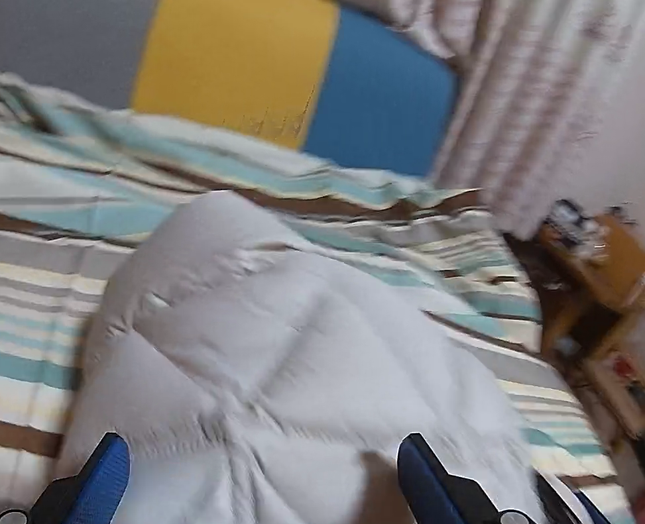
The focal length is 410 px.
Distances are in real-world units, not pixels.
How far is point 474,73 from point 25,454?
1.212 meters

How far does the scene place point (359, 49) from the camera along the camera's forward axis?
874 mm

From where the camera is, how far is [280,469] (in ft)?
0.341

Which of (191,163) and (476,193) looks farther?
(476,193)

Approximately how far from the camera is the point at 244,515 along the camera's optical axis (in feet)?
0.304

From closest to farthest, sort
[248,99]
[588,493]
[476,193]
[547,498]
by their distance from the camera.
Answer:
[547,498] → [588,493] → [248,99] → [476,193]

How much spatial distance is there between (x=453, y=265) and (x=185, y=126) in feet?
1.980

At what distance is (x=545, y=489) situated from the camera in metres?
0.170

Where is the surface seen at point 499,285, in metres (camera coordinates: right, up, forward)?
(0.359, -0.036, 0.777)

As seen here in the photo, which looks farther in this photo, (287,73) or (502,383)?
(287,73)

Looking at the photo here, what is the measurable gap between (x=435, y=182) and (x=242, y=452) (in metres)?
1.143

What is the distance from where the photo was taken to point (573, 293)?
134.6 cm

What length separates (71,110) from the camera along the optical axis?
62.8cm

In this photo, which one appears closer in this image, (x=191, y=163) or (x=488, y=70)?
(x=191, y=163)

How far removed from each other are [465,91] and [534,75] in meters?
0.273

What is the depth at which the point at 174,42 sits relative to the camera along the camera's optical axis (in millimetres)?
707

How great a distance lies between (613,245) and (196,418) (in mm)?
2106

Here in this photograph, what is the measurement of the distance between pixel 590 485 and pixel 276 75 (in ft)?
2.916

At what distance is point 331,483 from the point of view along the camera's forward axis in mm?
105

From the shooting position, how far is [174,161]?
71.5 centimetres

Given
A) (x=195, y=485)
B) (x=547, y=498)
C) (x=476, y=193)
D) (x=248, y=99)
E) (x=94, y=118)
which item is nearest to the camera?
(x=195, y=485)

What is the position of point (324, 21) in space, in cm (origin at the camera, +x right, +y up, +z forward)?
(2.3, 55.3, 82.2)

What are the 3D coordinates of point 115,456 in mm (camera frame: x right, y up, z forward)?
(-54, -50, 88)
